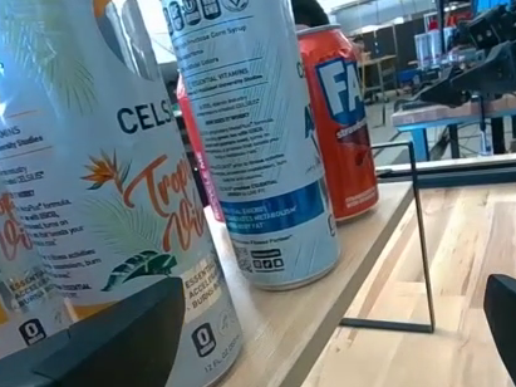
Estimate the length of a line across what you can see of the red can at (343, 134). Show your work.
True size ≈ 11.8 cm
Opposite edges: (322, 27), (360, 214)
Size in pixels = √((360 - 322)² + (214 - 27)²) = 191 px
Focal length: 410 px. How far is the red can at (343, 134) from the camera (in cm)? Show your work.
Depth = focal length × true size / size in pixels = 410 × 11.8 / 191 = 25.3 cm
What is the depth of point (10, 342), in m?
0.176
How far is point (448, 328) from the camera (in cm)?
37.5
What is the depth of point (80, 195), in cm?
11.9
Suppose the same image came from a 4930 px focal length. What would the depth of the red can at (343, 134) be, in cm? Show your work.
Depth = focal length × true size / size in pixels = 4930 × 11.8 / 191 = 304.6 cm
